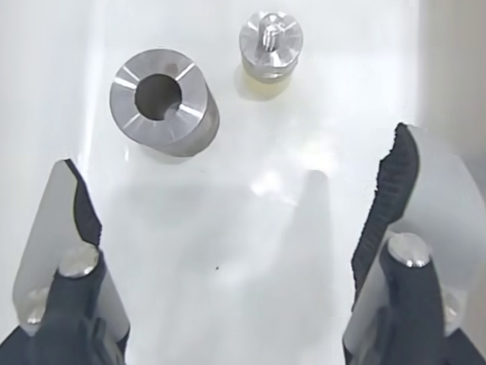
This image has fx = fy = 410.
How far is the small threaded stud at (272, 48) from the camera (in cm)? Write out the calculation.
Actual size ≈ 2.4 cm
Edge pixels: (239, 48), (301, 48)
Size in the image = 301 − 239 = 62 px
Depth = focal length × actual size / size in the image = 410 × 2.4 / 62 = 15.9 cm
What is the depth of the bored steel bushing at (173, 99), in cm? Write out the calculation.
Actual size ≈ 3.7 cm
Edge pixels: (119, 127), (206, 83)
Size in the image = √((206 − 119)² + (127 − 83)²) = 97 px
Depth = focal length × actual size / size in the image = 410 × 3.7 / 97 = 15.6 cm
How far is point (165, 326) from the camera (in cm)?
19.7
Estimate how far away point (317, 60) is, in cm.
20.5
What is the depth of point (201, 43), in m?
0.21
